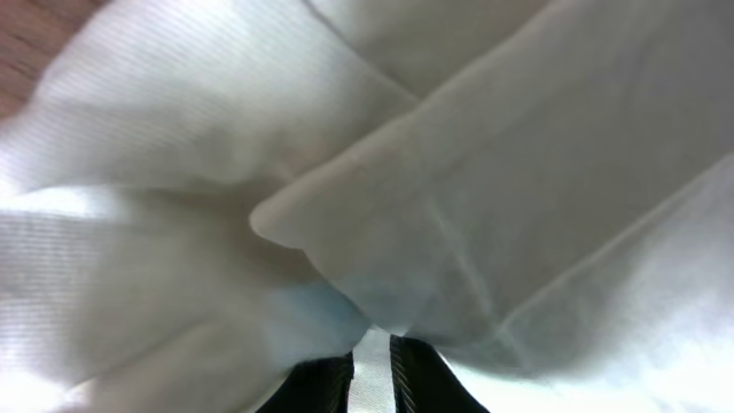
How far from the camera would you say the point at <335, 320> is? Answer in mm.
From the lens, the point at <335, 320> is about 93 millimetres away.
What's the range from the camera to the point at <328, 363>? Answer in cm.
Relative to the camera, the point at <328, 363> sits at a depth of 7 centimetres.
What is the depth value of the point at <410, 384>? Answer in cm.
From the lens, the point at <410, 384> is about 7 centimetres away.
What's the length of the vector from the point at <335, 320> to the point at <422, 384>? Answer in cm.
Straight-line distance, the point at <335, 320> to the point at <422, 384>: 4 centimetres.
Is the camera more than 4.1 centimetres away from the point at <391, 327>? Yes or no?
Yes
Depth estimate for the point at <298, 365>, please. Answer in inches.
Looking through the camera, the point at <298, 365> is about 3 inches away.
